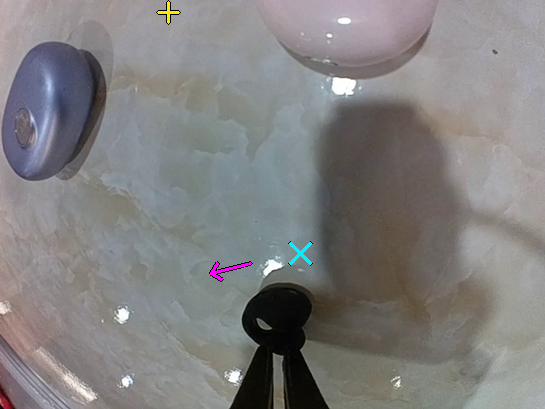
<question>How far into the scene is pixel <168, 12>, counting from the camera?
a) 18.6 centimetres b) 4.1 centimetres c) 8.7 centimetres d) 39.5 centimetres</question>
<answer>c</answer>
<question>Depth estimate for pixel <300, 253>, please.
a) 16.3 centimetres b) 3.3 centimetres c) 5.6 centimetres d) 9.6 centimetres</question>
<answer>d</answer>
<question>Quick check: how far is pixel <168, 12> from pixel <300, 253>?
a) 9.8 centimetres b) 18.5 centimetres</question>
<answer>a</answer>
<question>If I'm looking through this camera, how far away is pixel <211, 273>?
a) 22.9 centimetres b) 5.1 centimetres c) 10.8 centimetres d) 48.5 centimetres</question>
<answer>c</answer>
